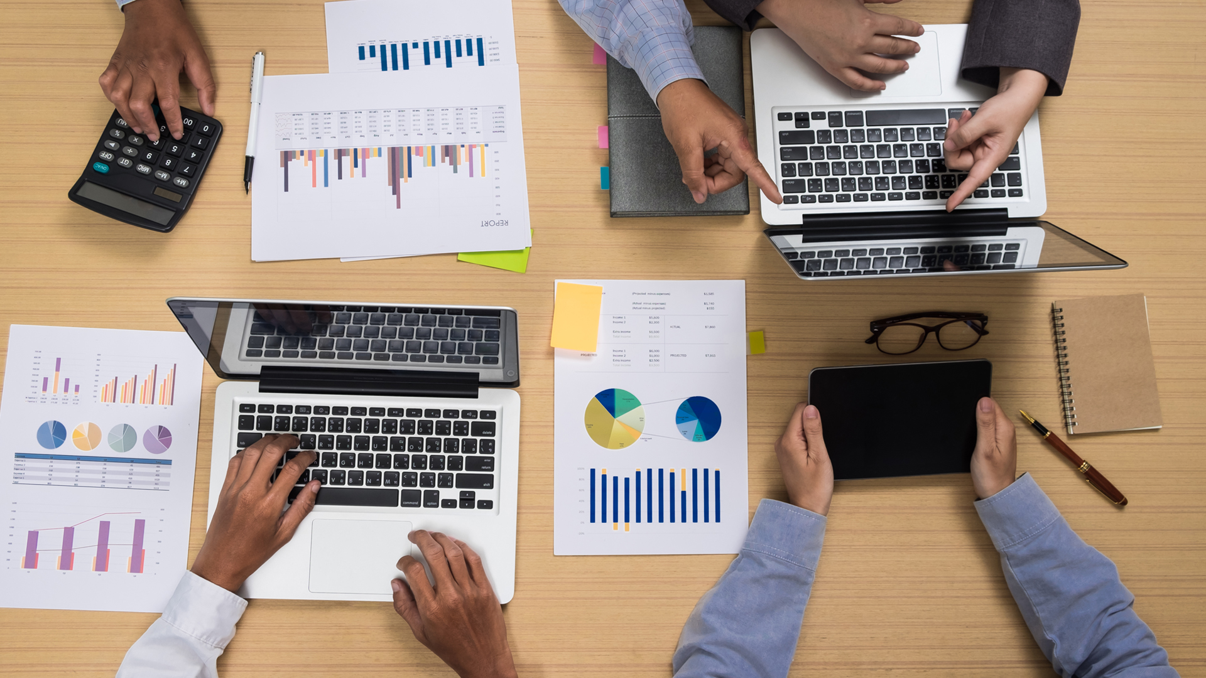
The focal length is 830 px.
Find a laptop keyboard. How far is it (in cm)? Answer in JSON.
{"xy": [386, 451], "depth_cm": 85.8}
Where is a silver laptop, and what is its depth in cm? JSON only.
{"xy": [895, 172], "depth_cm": 86.7}
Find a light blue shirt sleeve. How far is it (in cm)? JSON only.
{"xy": [1068, 590], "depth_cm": 85.2}
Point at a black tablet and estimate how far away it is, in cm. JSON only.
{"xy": [900, 415], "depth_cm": 87.6}
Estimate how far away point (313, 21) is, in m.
0.91
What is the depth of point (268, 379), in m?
0.85
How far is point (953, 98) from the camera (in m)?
0.89
